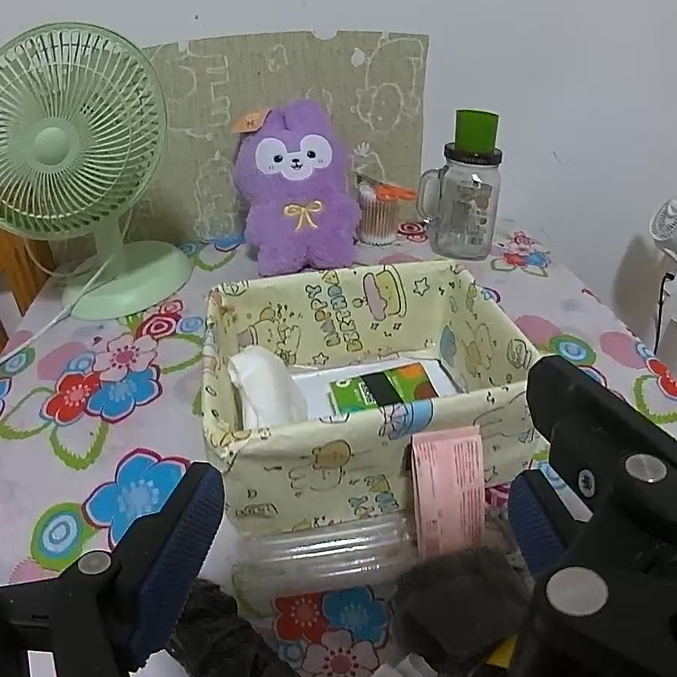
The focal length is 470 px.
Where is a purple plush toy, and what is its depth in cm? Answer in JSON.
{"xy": [291, 167], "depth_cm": 50.5}
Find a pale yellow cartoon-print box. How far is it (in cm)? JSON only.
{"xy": [342, 468], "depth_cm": 24.1}
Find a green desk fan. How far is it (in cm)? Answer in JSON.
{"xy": [64, 116], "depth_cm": 30.3}
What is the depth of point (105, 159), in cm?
34.8
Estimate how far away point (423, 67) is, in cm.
55.0
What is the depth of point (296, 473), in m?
0.234
